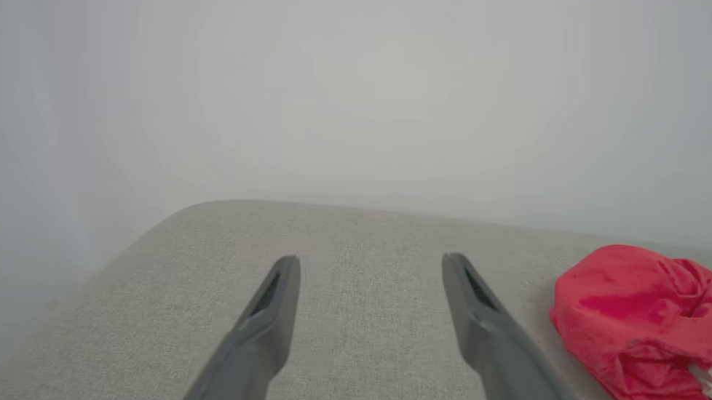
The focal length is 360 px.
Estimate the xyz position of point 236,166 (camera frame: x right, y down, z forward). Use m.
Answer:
(-0.216, -0.060, 0.659)

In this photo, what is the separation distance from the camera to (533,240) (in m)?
0.427

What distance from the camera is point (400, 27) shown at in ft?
1.789

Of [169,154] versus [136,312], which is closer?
[136,312]

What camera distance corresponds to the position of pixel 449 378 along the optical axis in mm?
257

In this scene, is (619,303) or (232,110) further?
(232,110)

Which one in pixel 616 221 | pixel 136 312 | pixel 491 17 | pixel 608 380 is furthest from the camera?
pixel 616 221

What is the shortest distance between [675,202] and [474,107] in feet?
1.564

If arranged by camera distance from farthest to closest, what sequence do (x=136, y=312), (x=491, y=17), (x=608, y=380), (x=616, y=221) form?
1. (x=616, y=221)
2. (x=491, y=17)
3. (x=136, y=312)
4. (x=608, y=380)

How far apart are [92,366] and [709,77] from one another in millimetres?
928

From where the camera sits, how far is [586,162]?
0.643 m

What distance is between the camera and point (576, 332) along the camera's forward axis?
0.251 m

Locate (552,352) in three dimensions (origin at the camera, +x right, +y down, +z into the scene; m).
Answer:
(0.157, 0.122, 0.273)

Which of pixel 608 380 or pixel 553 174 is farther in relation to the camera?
pixel 553 174

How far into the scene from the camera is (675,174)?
648mm

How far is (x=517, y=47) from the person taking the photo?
1.828 feet

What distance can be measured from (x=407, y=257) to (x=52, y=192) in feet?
2.226

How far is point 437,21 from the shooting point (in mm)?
541

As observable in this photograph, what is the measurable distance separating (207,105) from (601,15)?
64.6cm

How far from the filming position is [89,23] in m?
0.557

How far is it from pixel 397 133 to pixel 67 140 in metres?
0.589

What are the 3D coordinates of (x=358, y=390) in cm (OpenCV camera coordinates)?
(0.2, 13.6, 25.1)

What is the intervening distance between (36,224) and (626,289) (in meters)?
0.881
